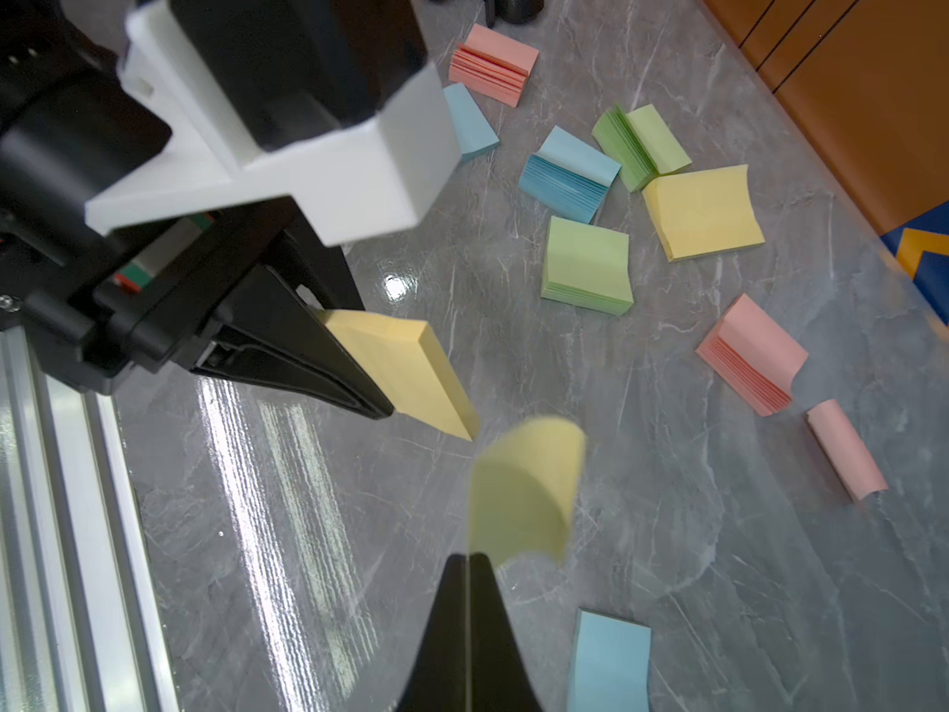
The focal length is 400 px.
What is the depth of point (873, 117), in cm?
42.0
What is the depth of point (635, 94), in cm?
44.2
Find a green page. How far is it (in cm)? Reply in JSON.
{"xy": [648, 124], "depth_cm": 41.7}
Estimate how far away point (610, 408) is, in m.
0.338
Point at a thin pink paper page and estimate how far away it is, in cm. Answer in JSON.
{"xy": [834, 431], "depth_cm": 34.5}
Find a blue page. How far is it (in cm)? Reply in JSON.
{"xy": [612, 644], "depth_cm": 28.1}
